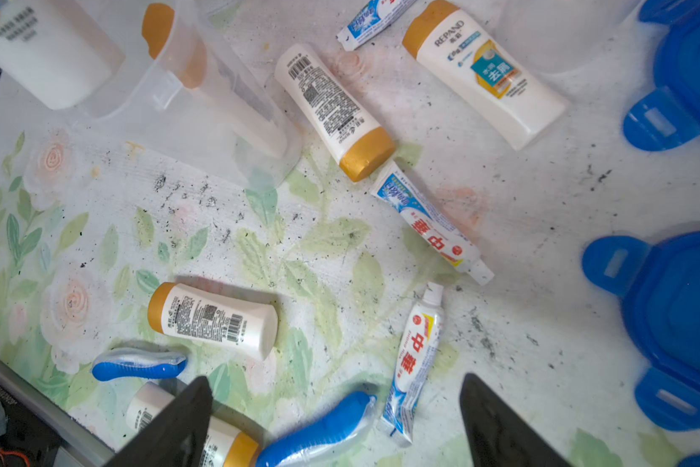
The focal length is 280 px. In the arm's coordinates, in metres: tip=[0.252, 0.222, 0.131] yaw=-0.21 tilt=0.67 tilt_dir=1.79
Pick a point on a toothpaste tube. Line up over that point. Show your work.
Toothpaste tube: pixel (416, 355)
Spot straight below the gripper: (387, 322)
Error right in the image: about 0.021 m
Error up in the image: about -0.017 m
Image right, in the arm's axes = (cos(yaw), sin(yaw)) = (cos(-0.21), sin(-0.21)) = (0.978, -0.208)
Image up, in the arm's axes = (-sin(yaw), cos(yaw)) = (0.208, 0.978)
Move = error right * image right + error up * image up = 0.021 * (0.978, -0.208) + (-0.017) * (0.208, 0.978) = (0.017, -0.021) m
Target = tip + move = (0.252, 0.222) + (0.017, -0.021) = (0.269, 0.201) m
Length of the move = sqrt(0.017^2 + (-0.021)^2) = 0.027 m
Lined up before moving (within 0.02 m)? 0.027 >= 0.02, so no
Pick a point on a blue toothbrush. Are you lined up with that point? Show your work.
Blue toothbrush: pixel (321, 431)
Spot straight below the gripper: (387, 322)
Error right in the image: about -0.045 m
Error up in the image: about -0.072 m
Image right, in the arm's axes = (cos(yaw), sin(yaw)) = (cos(-0.21), sin(-0.21)) = (0.978, -0.208)
Image up, in the arm's axes = (-sin(yaw), cos(yaw)) = (0.208, 0.978)
Move = error right * image right + error up * image up = -0.045 * (0.978, -0.208) + (-0.072) * (0.208, 0.978) = (-0.059, -0.061) m
Target = tip + move = (0.252, 0.222) + (-0.059, -0.061) = (0.193, 0.161) m
Length of the move = sqrt((-0.059)^2 + (-0.061)^2) = 0.085 m
Lined up (within 0.02 m)? 0.085 >= 0.02, so no
